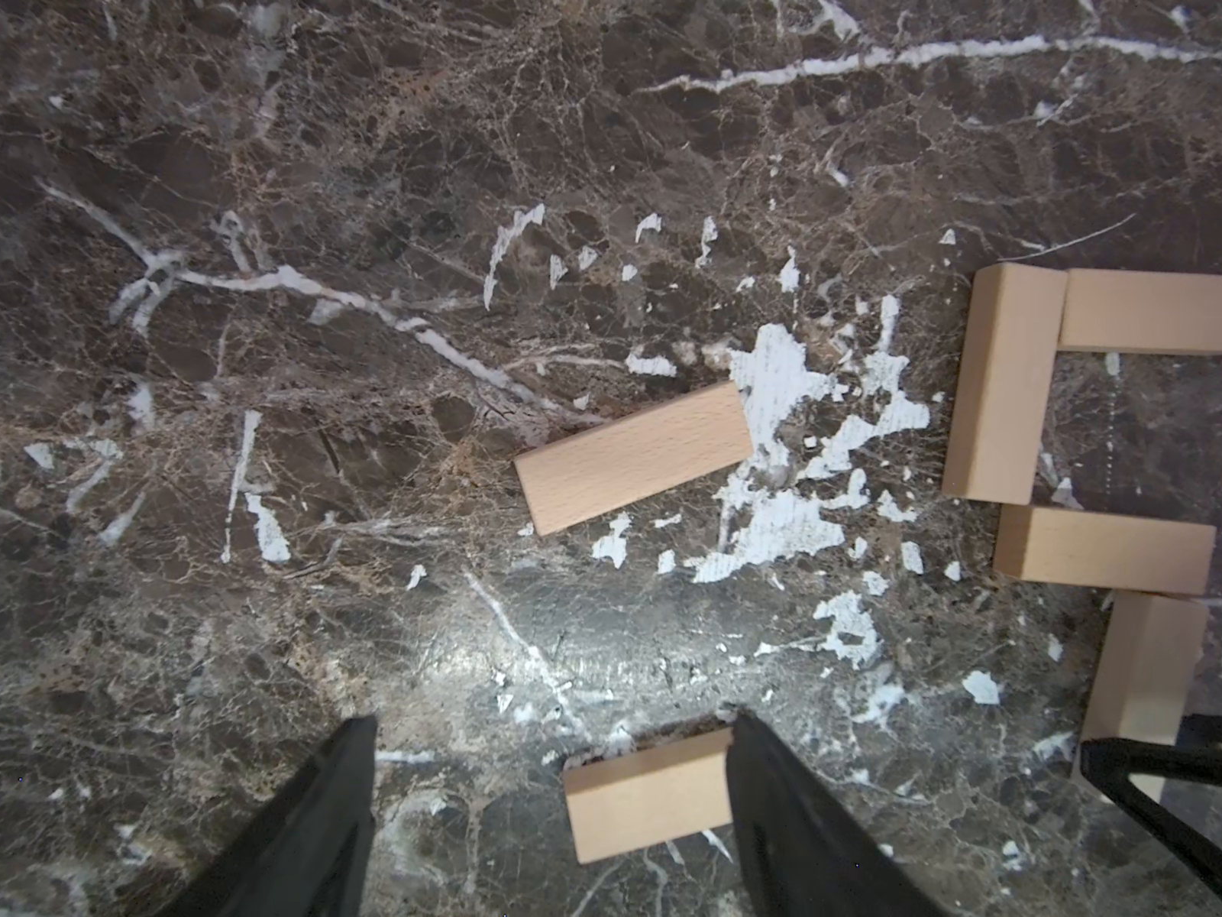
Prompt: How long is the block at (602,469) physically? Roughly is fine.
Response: approx. 89 mm

